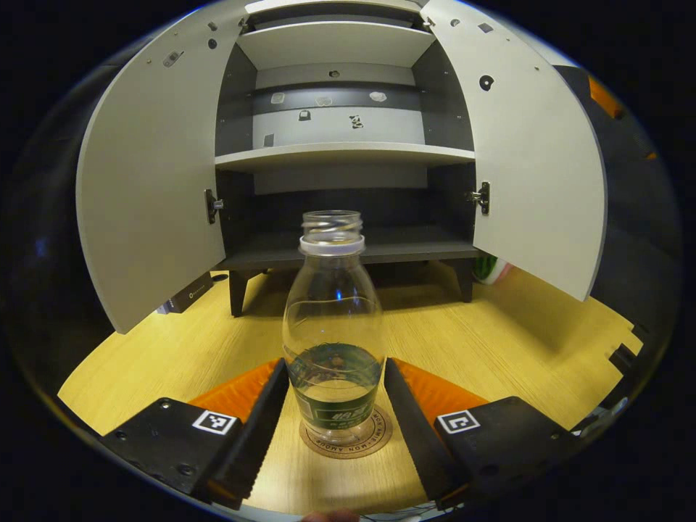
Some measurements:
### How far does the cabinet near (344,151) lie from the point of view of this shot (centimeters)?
Approx. 34.0 cm

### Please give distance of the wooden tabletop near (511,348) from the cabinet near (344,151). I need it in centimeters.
Approx. 46.0 cm

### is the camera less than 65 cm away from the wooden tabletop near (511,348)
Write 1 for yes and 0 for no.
1

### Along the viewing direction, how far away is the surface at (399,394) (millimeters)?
Approx. 99 mm

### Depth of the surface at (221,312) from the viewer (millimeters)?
Approx. 433 mm

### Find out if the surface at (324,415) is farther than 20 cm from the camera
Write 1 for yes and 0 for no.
0

